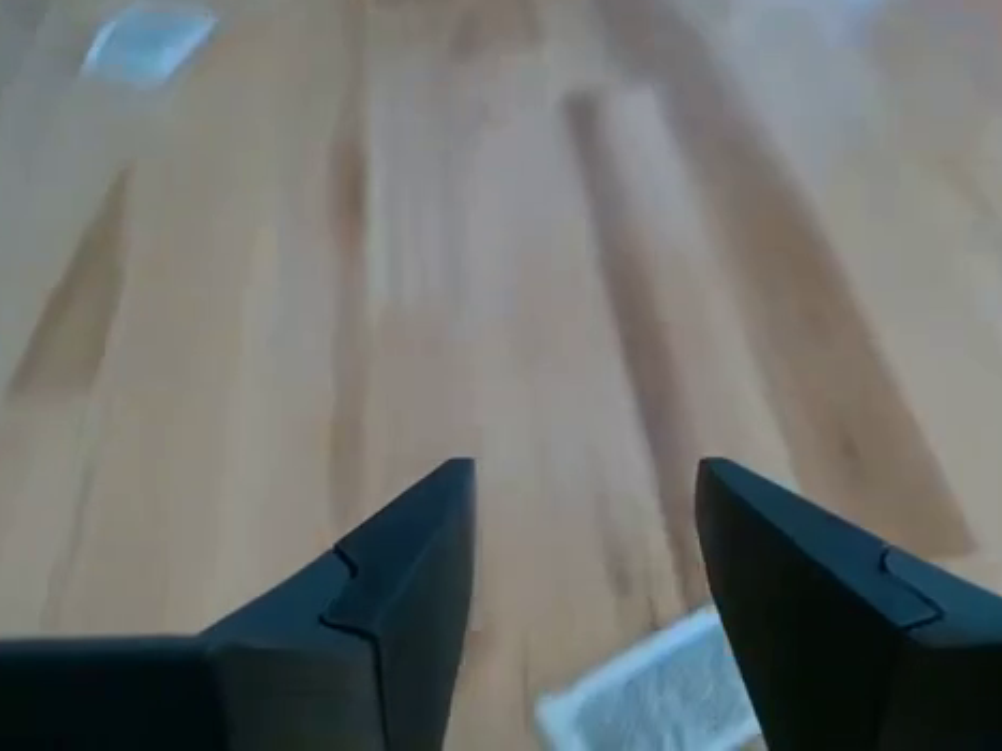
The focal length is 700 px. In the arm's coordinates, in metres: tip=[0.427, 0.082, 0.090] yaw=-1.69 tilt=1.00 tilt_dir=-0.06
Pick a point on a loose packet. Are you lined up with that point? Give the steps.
Loose packet: at (657, 698)
Where the gripper would land if it went straight down: (601, 646)
Gap right in the picture ≈ 0.014 m
Gap up in the picture ≈ -0.012 m
Picture right, in the arm's axes = (cos(yaw), sin(yaw)) = (cos(-1.69), sin(-1.69)) = (-0.119, -0.993)
Picture up, in the arm's axes = (-sin(yaw), cos(yaw)) = (0.993, -0.119)
Move = gap right × picture right + gap up × picture up = 0.014 × (-0.119, -0.993) + (-0.012) × (0.993, -0.119) = (-0.014, -0.012) m
New position = tip + move = (0.427, 0.082) + (-0.014, -0.012) = (0.413, 0.070) m
Distance to move = √((-0.014)² + (-0.012)²) = 0.018 m
Lined up (within 0.02 m)? 0.018 < 0.02, so yes
